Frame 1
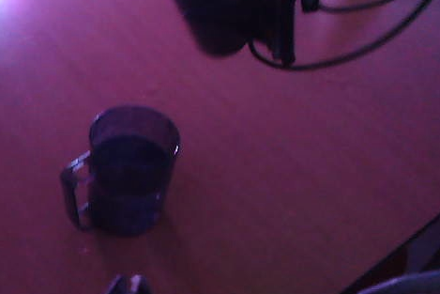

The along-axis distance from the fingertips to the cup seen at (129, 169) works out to 22 cm.
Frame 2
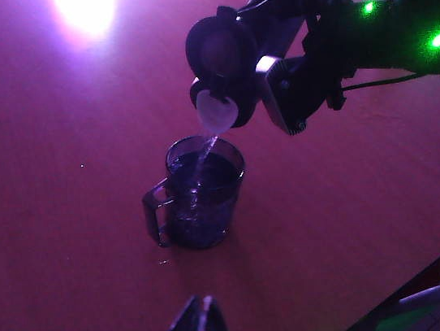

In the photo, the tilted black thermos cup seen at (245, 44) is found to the right of the gripper.
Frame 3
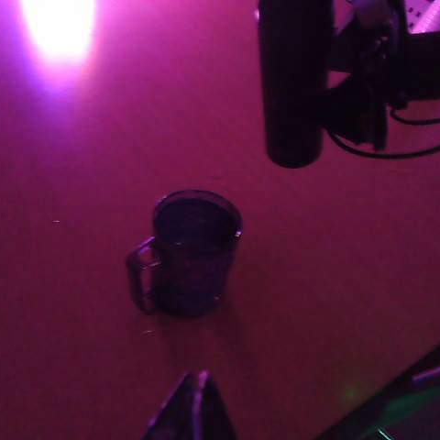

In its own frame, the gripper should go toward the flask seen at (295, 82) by 6 cm to the right and 1 cm up.
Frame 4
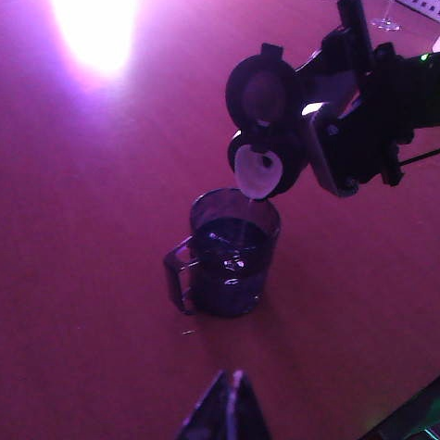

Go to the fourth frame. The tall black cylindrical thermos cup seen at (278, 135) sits 25 cm from the gripper's fingertips.
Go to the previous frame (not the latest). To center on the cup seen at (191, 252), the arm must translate left.
